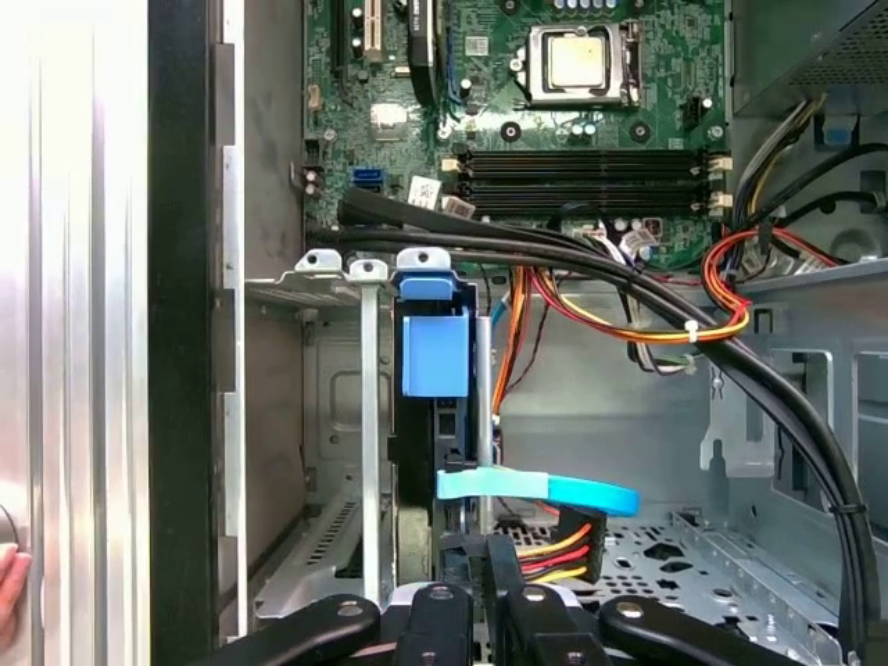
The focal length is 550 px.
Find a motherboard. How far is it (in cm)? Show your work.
Pixel: (516, 111)
Endpoints: (304, 134), (726, 134)
Apparent size = 726 − 304 = 422 px
Physical size ≈ 24.4 cm
Depth = focal length × physical size / apparent size = 550 × 24.4 / 422 = 31.8 cm
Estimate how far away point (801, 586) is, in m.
0.242
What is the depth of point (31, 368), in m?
0.339
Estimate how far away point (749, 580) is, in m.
0.233
